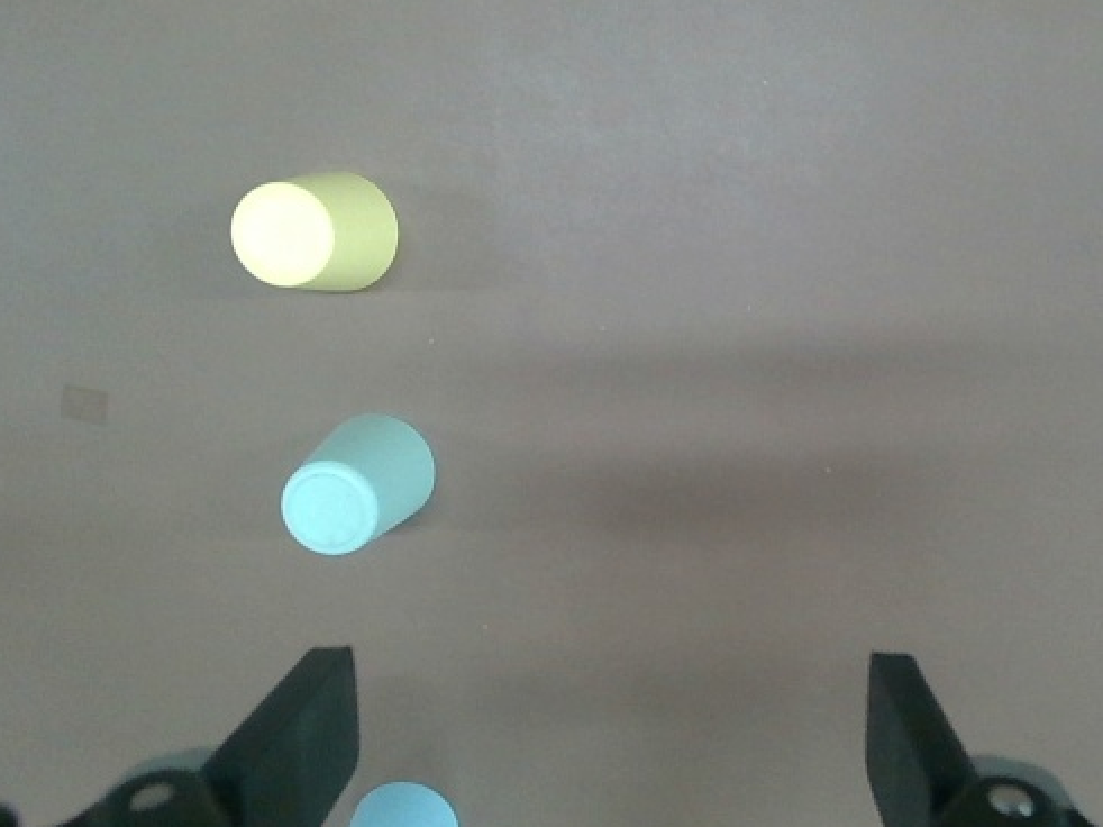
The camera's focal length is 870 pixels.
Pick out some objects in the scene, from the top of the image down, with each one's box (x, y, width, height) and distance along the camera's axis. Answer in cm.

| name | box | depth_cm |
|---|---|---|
| yellow cup | [231, 171, 167, 121] | 47.0 |
| light blue cup | [281, 414, 155, 141] | 50.3 |

